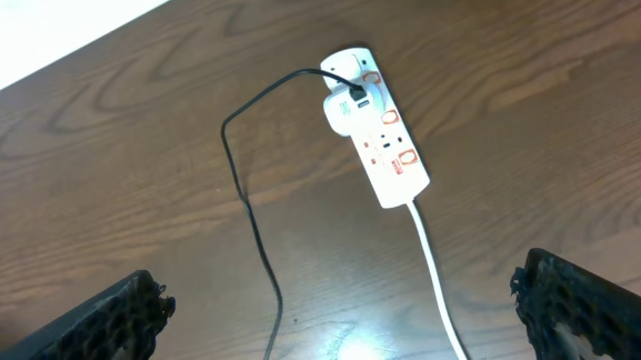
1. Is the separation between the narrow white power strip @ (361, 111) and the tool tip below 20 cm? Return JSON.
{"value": false}
